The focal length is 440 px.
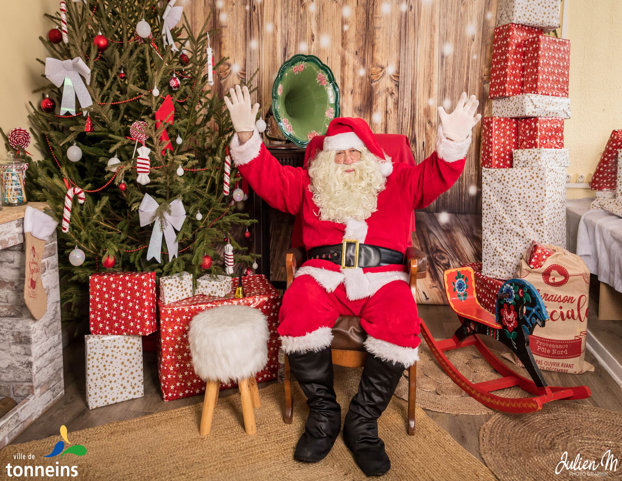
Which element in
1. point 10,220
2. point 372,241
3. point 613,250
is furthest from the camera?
point 613,250

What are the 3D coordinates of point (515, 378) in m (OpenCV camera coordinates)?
(0.95, 0.65, 2.04)

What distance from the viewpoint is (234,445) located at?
1.67 meters

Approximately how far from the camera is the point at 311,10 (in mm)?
3025

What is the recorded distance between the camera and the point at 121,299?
1884 mm

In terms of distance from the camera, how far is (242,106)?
6.11 feet

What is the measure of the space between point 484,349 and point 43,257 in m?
2.14

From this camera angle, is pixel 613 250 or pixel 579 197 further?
pixel 579 197

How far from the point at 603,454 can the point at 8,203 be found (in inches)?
97.6

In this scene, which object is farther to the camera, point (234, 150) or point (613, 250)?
point (613, 250)

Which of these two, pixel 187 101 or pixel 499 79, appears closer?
pixel 187 101

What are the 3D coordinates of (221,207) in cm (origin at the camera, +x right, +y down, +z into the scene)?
(-44, -16, 217)

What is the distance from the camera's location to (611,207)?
2799mm

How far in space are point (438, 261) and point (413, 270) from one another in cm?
147

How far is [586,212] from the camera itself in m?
2.89

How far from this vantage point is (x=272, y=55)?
3082 mm

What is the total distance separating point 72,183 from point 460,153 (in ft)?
5.49

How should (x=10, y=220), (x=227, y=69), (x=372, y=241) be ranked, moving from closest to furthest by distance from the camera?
1. (x=10, y=220)
2. (x=372, y=241)
3. (x=227, y=69)

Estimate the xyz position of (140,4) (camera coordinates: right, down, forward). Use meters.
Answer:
(-0.80, -1.11, 2.07)

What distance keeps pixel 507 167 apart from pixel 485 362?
4.01 ft

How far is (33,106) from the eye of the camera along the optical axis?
2.08 m

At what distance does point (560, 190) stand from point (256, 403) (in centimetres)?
211

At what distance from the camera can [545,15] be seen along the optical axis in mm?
2639
